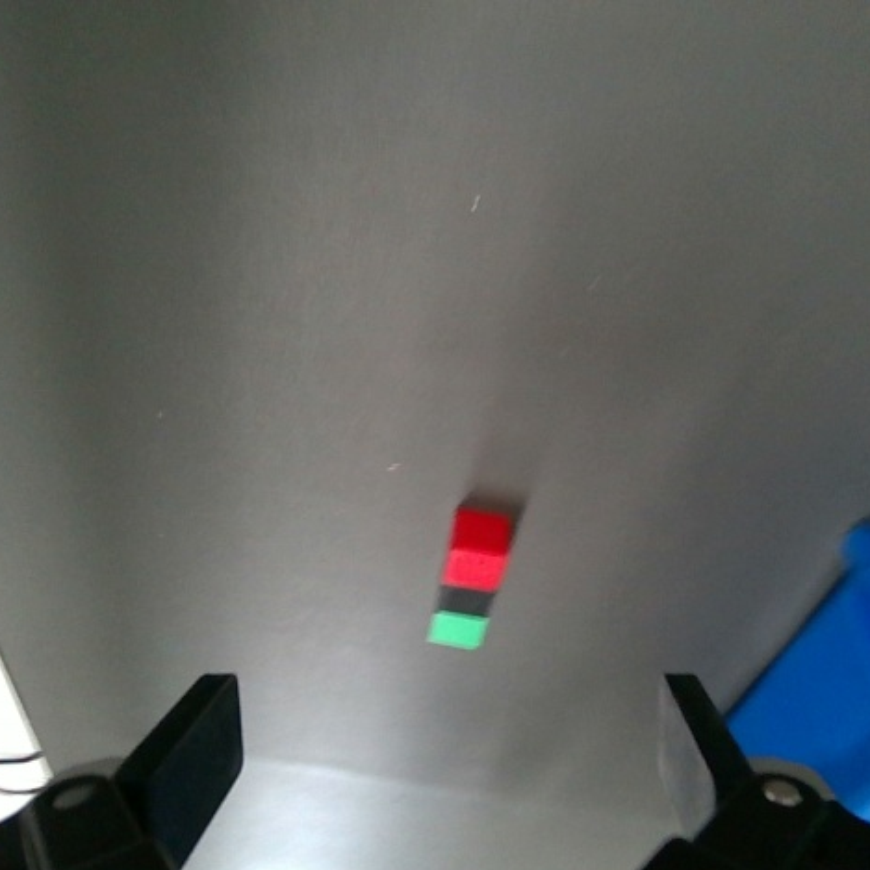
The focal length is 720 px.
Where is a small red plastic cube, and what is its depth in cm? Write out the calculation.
Pixel: (481, 542)
Opposite edges: (470, 588), (487, 512)
Apparent span = sqrt((487 - 470)^2 + (588 - 512)^2) = 78 px
Physical span ≈ 5.1 cm
Distance = focal length * physical span / apparent span = 720 * 5.1 / 78 = 47.1 cm
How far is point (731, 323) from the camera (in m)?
0.36
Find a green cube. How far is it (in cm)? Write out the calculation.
Pixel: (451, 629)
Opposite edges: (431, 626), (482, 634)
Apparent span = sqrt((482 - 431)^2 + (634 - 626)^2) = 52 px
Physical span ≈ 3.7 cm
Distance = focal length * physical span / apparent span = 720 * 3.7 / 52 = 51.2 cm
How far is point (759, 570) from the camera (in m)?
0.49
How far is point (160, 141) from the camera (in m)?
0.31
